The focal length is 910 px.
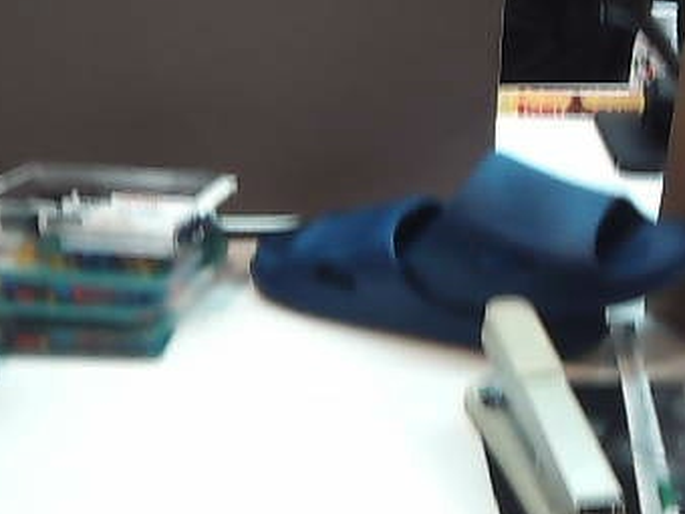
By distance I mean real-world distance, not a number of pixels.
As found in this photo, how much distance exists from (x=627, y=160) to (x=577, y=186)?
47.4cm

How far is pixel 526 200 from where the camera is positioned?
0.599 meters

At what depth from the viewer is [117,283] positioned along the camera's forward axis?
62.1 cm

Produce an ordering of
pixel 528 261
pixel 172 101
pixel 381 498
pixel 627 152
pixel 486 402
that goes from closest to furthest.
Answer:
1. pixel 381 498
2. pixel 486 402
3. pixel 528 261
4. pixel 172 101
5. pixel 627 152

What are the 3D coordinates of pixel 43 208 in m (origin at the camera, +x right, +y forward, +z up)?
(-0.220, 0.671, 0.036)

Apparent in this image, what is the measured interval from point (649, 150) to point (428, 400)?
2.105 feet

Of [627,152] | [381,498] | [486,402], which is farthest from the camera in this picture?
[627,152]

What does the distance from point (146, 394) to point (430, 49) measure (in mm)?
373

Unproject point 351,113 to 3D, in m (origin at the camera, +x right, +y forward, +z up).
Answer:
(0.008, 0.778, 0.121)

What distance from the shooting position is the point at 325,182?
802 millimetres

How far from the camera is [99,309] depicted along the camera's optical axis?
0.616 metres

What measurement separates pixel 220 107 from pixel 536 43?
1.921m

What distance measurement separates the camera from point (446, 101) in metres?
0.772

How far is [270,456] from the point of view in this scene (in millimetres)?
500

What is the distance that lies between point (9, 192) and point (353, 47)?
297 mm

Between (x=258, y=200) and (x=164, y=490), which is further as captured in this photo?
(x=258, y=200)

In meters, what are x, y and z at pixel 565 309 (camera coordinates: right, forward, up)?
(0.141, 0.584, -0.033)

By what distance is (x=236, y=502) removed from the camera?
460 mm

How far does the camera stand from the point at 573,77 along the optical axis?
2573mm

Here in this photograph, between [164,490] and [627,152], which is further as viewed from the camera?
[627,152]

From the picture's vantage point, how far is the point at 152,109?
0.782m

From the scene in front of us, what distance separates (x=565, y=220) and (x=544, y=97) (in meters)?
0.813

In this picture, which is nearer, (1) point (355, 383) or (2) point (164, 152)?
(1) point (355, 383)
